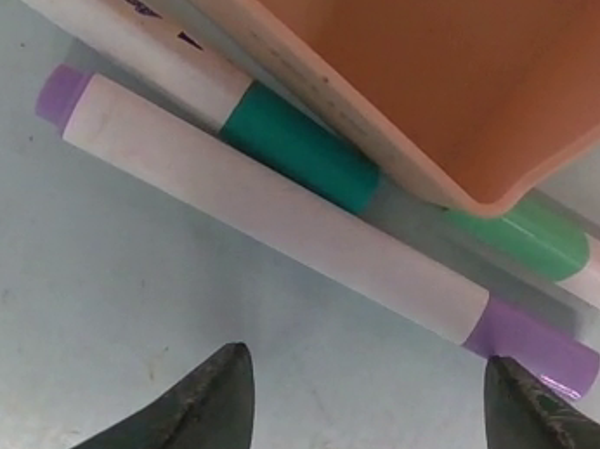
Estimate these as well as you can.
Side to side, the width of the purple-and-white marker is about 13 millimeters.
In this image, the depth of the purple-and-white marker is roughly 130 millimeters.
The real-world length of the purple-and-white marker comes to approximately 121 millimeters.
